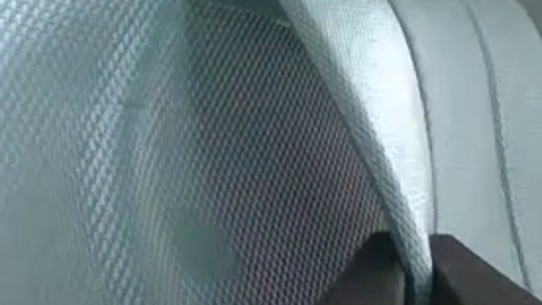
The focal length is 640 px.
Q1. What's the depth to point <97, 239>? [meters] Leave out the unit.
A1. 0.13

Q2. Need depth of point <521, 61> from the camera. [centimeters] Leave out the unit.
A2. 14

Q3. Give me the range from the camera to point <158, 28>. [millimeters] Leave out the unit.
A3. 142

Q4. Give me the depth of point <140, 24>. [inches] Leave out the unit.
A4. 6

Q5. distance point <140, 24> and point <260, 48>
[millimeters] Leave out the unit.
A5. 26

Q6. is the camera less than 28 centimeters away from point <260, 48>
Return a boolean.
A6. True

